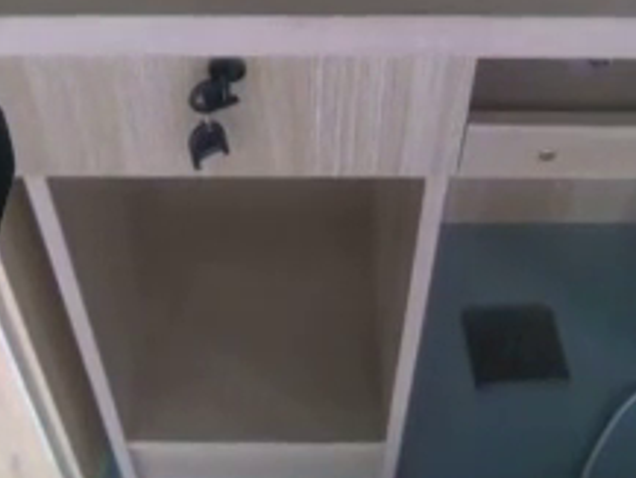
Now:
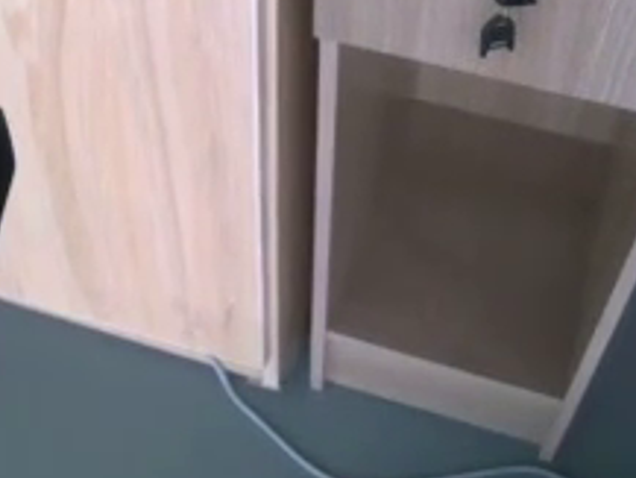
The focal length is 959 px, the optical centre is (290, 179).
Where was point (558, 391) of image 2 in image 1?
[378, 435]
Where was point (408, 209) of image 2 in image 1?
[184, 282]
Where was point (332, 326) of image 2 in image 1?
[132, 437]
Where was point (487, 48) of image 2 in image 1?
[201, 155]
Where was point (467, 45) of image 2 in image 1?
[179, 152]
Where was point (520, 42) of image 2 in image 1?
[234, 141]
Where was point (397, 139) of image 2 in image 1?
[153, 213]
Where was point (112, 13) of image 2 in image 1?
out of view
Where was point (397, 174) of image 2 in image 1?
[163, 248]
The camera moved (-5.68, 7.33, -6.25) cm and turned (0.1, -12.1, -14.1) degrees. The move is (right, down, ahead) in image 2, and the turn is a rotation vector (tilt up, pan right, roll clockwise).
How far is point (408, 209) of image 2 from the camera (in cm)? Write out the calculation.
Match in image 1: (184, 282)
Lens distortion: small
With the camera's turn undone = (184, 282) rotated by (-0.1, 12.1, 14.1) degrees = (363, 279)
Shift in y = 279 - 209 = 70 px
Pixels from centre = 279 - 179 = 100 px
Depth = (focal length * move down - pixels from centre * move ahead) / shift = (959 * 7.33 - 100 * (-6.25)) / 70 = (7029.47 - (-625)) / 70 = 7654.47 / 70 = 109.3 cm
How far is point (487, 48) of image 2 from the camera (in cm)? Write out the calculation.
Match in image 1: (201, 155)
Lens distortion: small
With the camera's turn undone = (201, 155) rotated by (-0.1, 12.1, 14.1) degrees = (411, 160)
Shift in y = 160 - 48 = 112 px
Pixels from centre = 160 - 179 = -19 px
Depth = (focal length * move down - pixels from centre * move ahead) / shift = (959 * 7.33 - (-19) * (-6.25)) / 112 = (7029.47 - 118.75) / 112 = 6910.72 / 112 = 61.7 cm
